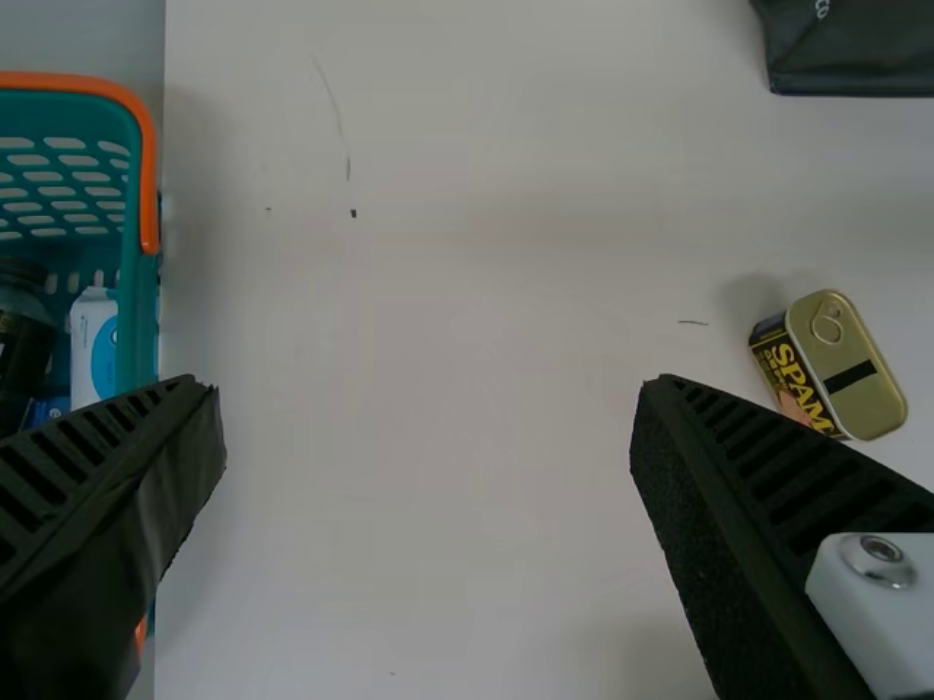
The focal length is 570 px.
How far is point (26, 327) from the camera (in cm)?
43.2
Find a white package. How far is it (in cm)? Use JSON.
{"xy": [94, 347], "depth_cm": 44.0}
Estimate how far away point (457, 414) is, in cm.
37.9
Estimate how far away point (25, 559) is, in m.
0.068
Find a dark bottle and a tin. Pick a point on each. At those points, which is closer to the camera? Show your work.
Dark bottle: pixel (21, 343), depth ~ 43.0 cm
Tin: pixel (847, 365), depth ~ 36.8 cm
Depths: 36.8 < 43.0
Closer to the camera: tin
